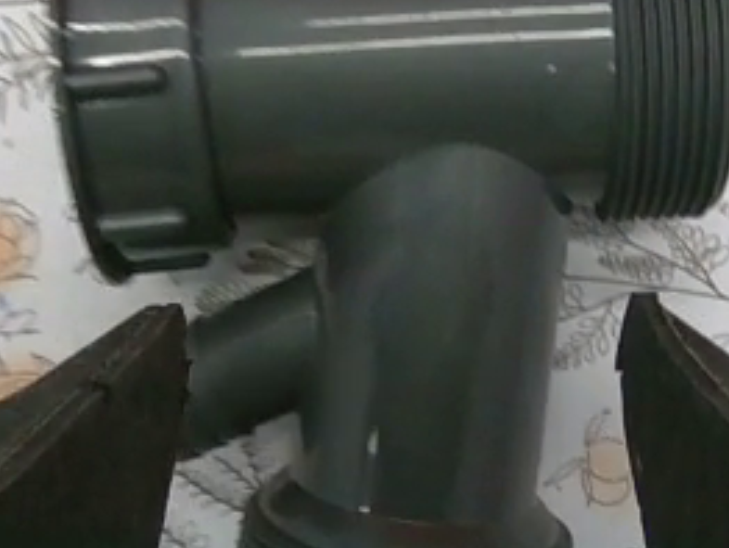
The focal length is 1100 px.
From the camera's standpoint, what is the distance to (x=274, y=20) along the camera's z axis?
16.3cm

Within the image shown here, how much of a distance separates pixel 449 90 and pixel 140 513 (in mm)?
75

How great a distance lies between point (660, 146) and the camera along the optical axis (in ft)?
0.537

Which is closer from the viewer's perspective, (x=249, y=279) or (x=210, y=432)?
(x=210, y=432)

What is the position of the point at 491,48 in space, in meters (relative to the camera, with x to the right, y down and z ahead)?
(0.019, -0.034, 0.162)

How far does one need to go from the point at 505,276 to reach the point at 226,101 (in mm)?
50

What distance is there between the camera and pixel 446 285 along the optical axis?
169mm

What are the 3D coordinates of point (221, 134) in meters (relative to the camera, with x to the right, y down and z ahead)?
(-0.021, -0.021, 0.164)

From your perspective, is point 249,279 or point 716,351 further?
point 249,279

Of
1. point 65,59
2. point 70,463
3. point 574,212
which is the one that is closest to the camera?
point 70,463

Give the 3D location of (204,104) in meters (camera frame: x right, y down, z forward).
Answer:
(-0.024, -0.025, 0.162)

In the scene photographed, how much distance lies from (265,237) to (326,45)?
0.121 ft

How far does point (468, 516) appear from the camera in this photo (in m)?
0.173

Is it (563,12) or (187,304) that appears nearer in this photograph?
(563,12)

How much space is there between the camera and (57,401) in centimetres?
10.9

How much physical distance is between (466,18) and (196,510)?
0.121m

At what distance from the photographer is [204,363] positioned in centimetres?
18.8

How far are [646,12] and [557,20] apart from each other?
0.013m

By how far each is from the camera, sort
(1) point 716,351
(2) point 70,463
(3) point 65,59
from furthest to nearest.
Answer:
(3) point 65,59
(1) point 716,351
(2) point 70,463

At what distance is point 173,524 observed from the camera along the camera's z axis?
0.758ft

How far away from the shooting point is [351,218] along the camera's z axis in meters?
0.172

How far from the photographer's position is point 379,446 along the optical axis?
6.80 inches
